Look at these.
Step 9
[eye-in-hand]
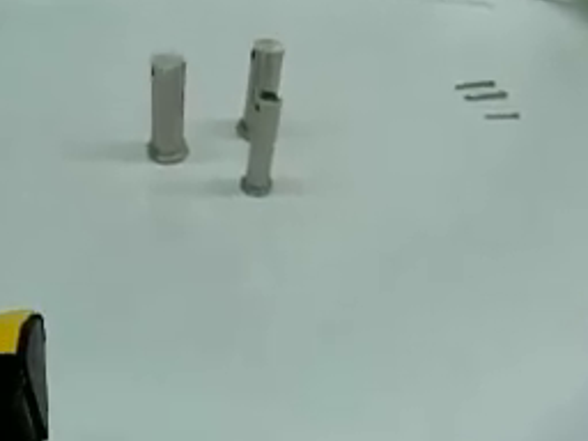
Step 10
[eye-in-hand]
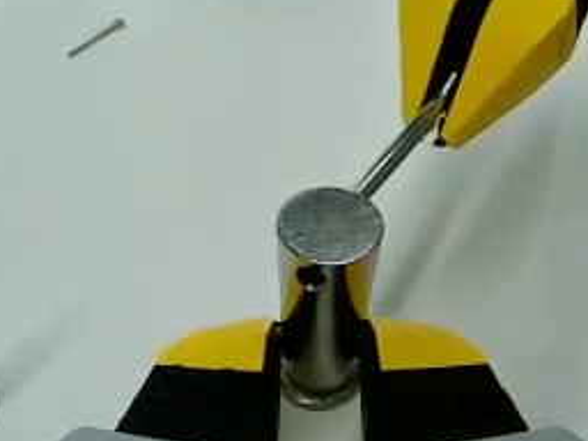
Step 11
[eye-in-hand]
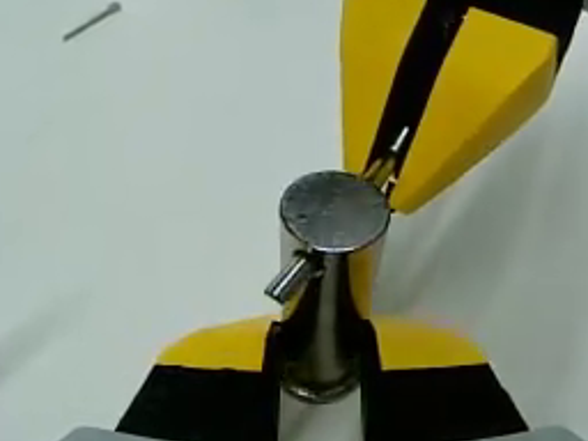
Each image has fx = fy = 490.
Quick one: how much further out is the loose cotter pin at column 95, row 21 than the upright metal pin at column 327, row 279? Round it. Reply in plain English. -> The distance from the camera to the loose cotter pin at column 95, row 21 minus the distance to the upright metal pin at column 327, row 279 comes out to 7 inches.
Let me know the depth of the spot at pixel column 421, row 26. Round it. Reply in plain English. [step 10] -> The camera's distance to the spot at pixel column 421, row 26 comes out to 5 inches.
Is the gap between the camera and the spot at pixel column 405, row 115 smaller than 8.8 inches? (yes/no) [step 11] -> yes
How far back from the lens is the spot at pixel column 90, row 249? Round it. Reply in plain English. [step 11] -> In camera coordinates, the spot at pixel column 90, row 249 has a depth of 6 inches.
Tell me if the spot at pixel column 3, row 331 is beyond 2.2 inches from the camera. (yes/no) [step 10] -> yes
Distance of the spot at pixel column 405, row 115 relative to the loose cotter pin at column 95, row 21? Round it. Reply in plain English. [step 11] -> The distance of the loose cotter pin at column 95, row 21 from the spot at pixel column 405, row 115 is about 10 inches.
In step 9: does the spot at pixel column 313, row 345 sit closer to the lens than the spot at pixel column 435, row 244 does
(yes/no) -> yes
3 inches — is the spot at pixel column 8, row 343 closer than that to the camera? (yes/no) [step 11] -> no
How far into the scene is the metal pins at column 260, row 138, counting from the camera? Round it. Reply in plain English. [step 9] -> Relative to the camera, the metal pins at column 260, row 138 sit at a depth of 10 inches.
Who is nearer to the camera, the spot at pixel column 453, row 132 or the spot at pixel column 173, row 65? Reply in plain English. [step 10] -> Checking the spot at pixel column 453, row 132 against the spot at pixel column 173, row 65, the one with less depth is the spot at pixel column 453, row 132.
